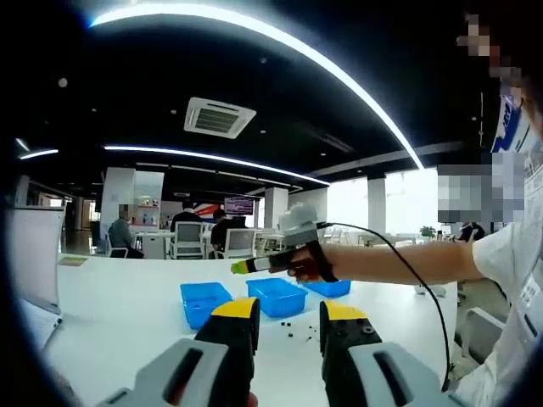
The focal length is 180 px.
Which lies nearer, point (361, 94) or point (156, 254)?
point (361, 94)

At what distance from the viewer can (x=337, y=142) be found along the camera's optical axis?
3.377 meters

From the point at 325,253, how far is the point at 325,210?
5.152m

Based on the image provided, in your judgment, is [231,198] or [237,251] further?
[231,198]

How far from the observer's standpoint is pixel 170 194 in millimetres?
4675

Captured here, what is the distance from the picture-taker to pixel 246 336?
69 millimetres

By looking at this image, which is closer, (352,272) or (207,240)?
(352,272)

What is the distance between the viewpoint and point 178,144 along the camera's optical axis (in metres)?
3.025

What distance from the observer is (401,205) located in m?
4.043

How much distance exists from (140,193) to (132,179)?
0.728 metres

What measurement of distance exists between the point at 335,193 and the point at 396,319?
5227mm

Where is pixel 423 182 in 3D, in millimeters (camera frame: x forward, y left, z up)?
(3558, -3644, 998)

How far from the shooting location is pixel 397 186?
13.618 feet

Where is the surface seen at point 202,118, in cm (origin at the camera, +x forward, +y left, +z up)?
(207.9, 118.3, 148.2)

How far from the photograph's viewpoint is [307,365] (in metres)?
0.221

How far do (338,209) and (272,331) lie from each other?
5.142 meters

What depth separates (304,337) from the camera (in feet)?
1.023
